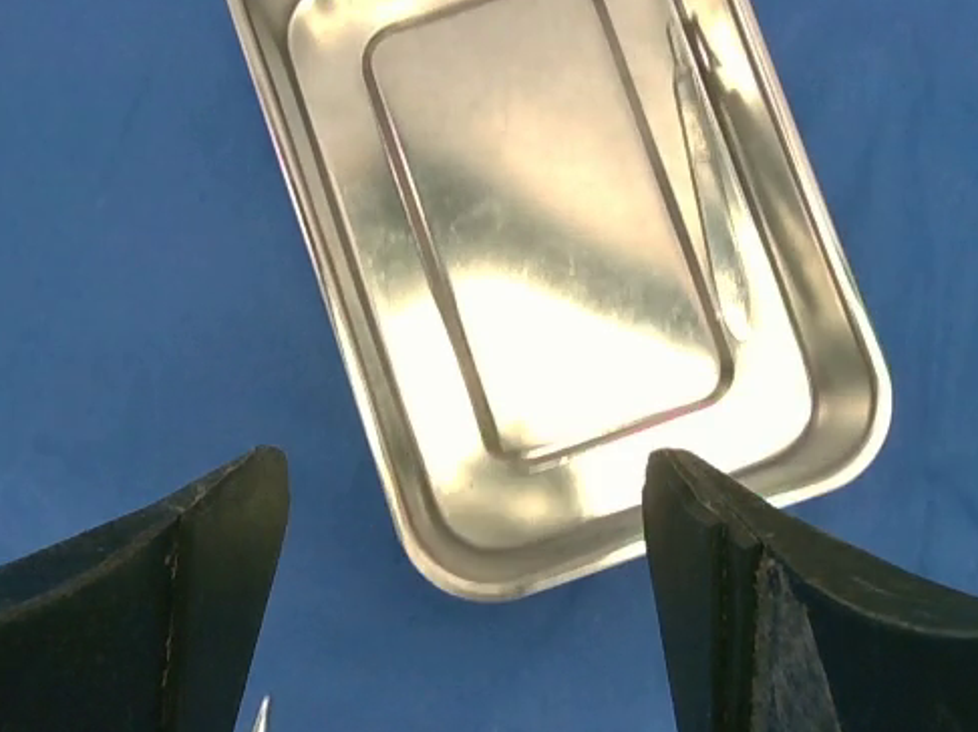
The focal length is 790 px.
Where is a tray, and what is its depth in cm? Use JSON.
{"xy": [582, 272], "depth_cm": 29.1}
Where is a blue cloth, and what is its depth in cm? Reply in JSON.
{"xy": [95, 318], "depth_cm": 29.0}
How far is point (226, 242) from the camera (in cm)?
29.1
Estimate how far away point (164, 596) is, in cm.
9.3
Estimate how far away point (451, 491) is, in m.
0.285
